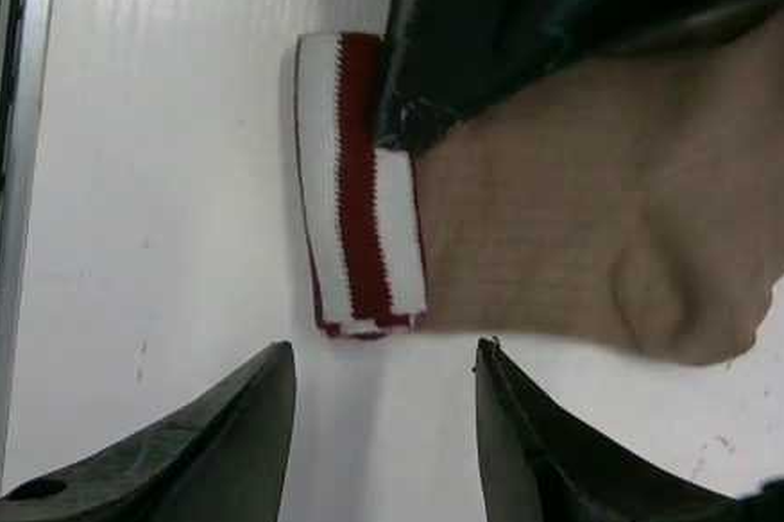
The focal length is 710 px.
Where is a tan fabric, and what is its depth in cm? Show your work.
Location: (625, 206)
Endpoints: (669, 56), (756, 330)
Apparent size = √((756 − 669)² + (330 − 56)²) = 287 px
True size ≈ 8.9 cm
Depth = focal length × true size ÷ apparent size = 710 × 8.9 ÷ 287 = 22.0 cm
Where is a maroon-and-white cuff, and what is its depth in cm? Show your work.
Location: (358, 186)
Endpoints: (340, 35), (375, 336)
Apparent size = √((375 − 340)² + (336 − 35)²) = 303 px
True size ≈ 7.9 cm
Depth = focal length × true size ÷ apparent size = 710 × 7.9 ÷ 303 = 18.5 cm
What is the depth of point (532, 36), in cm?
15.7
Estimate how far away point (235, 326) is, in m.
0.20
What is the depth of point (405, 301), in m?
0.19
